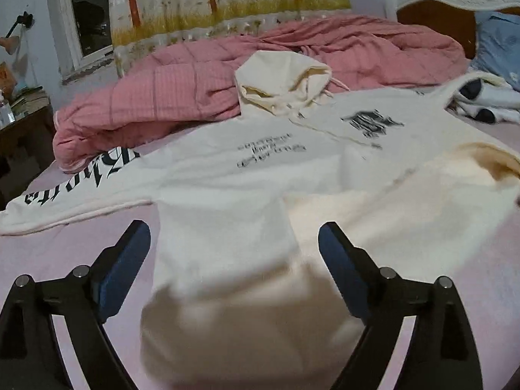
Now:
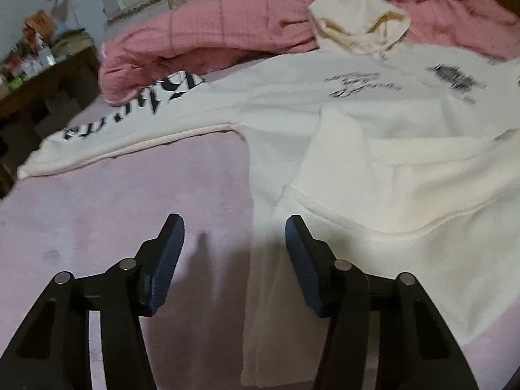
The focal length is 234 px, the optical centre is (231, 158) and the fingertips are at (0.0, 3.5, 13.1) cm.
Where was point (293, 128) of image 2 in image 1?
[200, 202]
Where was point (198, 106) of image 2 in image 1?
[129, 181]
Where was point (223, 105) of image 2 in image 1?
[149, 181]
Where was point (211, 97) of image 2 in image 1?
[140, 173]
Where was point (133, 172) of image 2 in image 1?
[80, 237]
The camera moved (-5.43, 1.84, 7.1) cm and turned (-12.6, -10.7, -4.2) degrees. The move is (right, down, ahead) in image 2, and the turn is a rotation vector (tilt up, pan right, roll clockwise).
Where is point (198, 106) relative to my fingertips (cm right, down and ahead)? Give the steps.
In image 1: (129, 181)
Lens distortion: too large to triangulate
Depth: about 32.7 cm
Right of the camera: about -4.8 cm
Down from the camera: about -7.5 cm
From the fingertips = (right, down, depth) - fingertips = (-4.8, -7.5, 32.7) - (0.0, 3.5, 13.1) = (-4.8, -11.0, 19.6) cm
Between the fingers? no
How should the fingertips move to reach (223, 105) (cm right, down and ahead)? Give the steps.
In image 1: (149, 181)
Lens distortion: too large to triangulate
Depth: about 30.8 cm
Right of the camera = (x - centre x) * depth / focal length = (223 - 231) * 30.8 / 234 = -1.1 cm
Down from the camera = (y - centre y) * depth / focal length = (105 - 158) * 30.8 / 234 = -7.0 cm
From the fingertips = (right, down, depth) - fingertips = (-1.1, -7.0, 30.8) - (0.0, 3.5, 13.1) = (-1.1, -10.5, 17.7) cm
Between the fingers? no
